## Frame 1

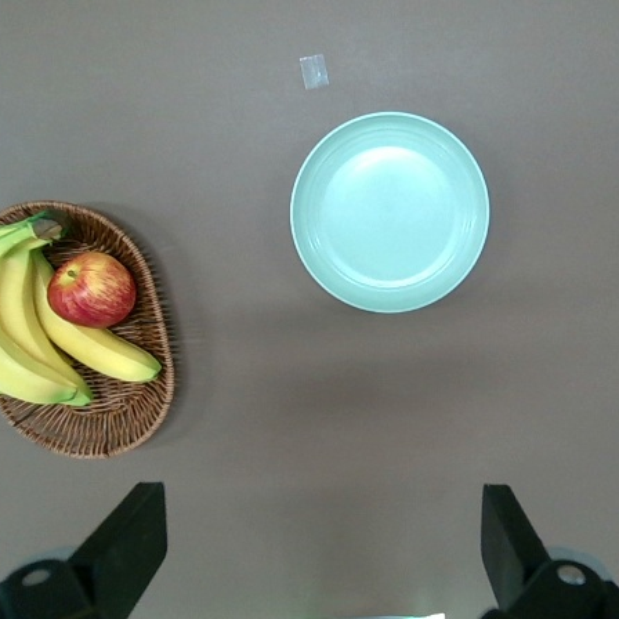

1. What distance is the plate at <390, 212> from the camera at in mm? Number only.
549
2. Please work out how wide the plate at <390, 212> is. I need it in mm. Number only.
197
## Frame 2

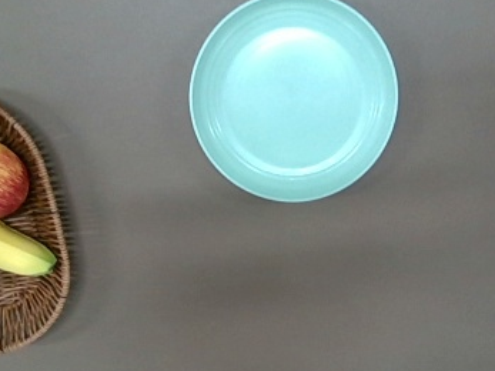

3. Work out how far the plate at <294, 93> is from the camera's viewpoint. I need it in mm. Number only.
540
